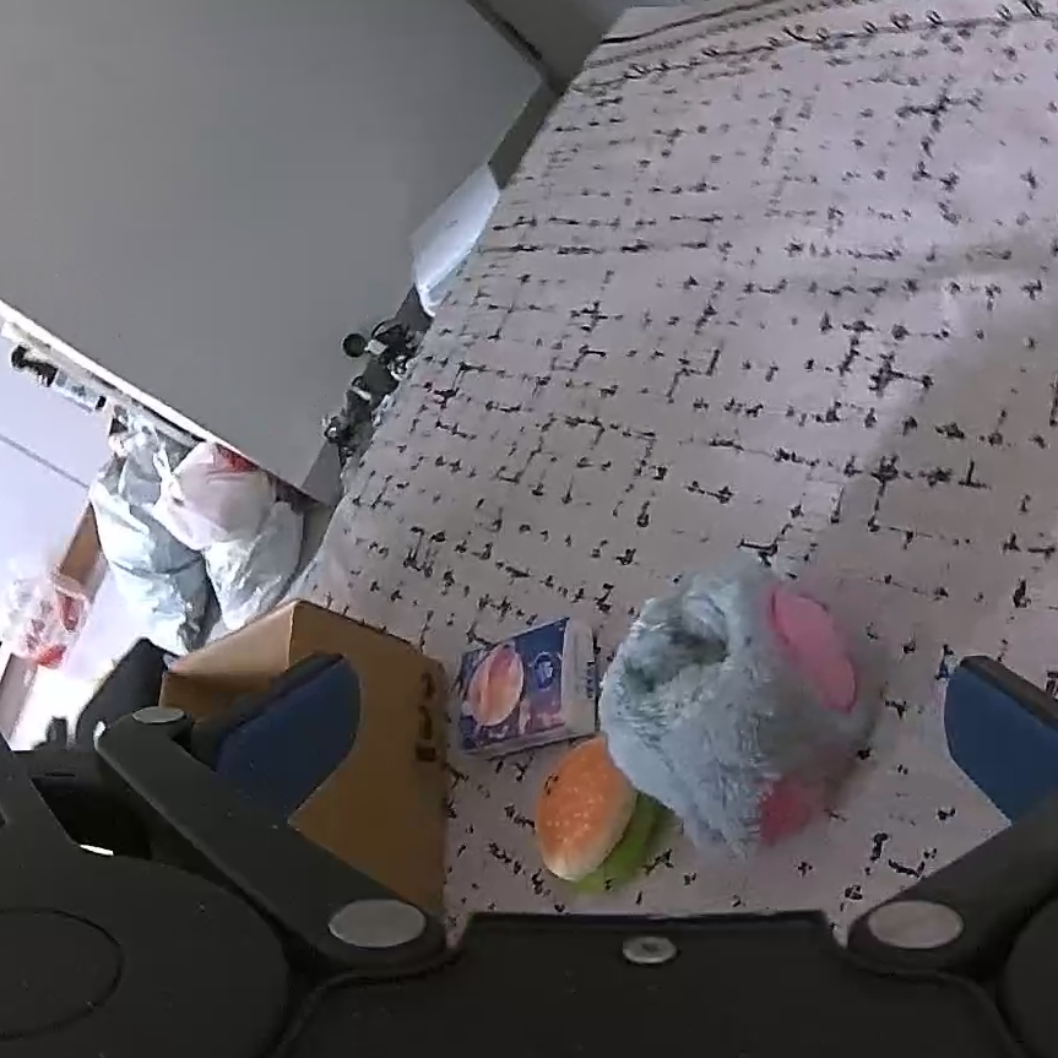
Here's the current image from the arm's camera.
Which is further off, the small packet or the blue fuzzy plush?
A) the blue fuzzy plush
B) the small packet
B

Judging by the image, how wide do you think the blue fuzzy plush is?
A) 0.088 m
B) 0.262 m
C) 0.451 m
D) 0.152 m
A

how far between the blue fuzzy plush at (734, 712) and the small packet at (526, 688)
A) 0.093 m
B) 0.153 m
B

